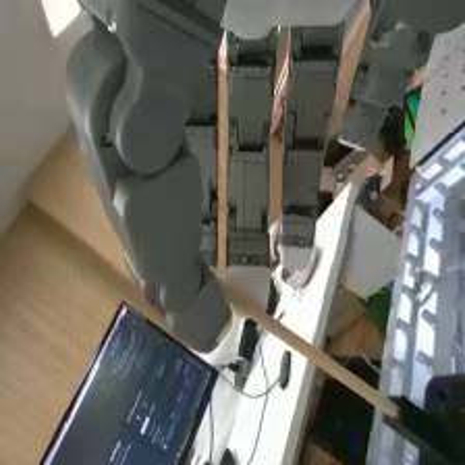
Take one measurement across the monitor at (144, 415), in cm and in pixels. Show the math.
Physical size ≈ 32.3 cm
Edge pixels: (83, 384), (192, 439)
Apparent size = √((192 − 83)² + (439 − 384)²) = 122 px
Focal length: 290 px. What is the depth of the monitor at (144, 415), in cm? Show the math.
Depth = focal length × physical size ÷ apparent size = 290 × 32.3 ÷ 122 = 76.8 cm
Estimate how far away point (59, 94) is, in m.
2.344
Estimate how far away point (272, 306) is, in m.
0.862
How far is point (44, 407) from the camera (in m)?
2.250
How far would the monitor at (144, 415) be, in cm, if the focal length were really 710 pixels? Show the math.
Depth = focal length × physical size ÷ apparent size = 710 × 32.3 ÷ 122 = 188.0 cm
